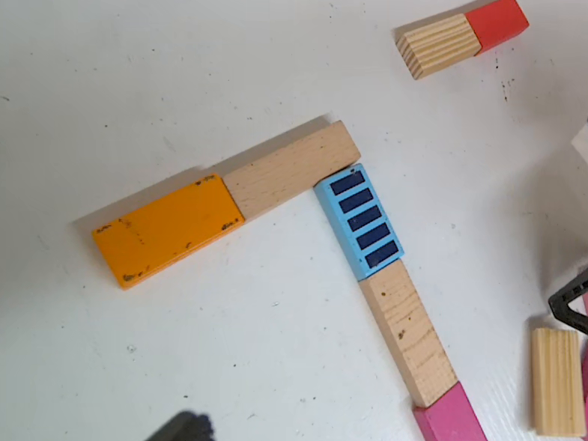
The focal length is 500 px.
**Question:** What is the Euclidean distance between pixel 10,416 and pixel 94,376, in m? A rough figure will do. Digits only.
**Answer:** 0.03

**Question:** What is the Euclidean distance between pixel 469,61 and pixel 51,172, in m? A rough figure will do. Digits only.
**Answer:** 0.26

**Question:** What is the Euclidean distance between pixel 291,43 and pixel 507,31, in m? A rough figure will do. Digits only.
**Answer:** 0.17

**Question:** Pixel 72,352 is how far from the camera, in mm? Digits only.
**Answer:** 265

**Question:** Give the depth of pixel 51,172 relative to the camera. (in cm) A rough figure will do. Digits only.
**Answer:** 28

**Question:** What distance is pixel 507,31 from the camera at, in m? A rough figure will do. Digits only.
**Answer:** 0.35

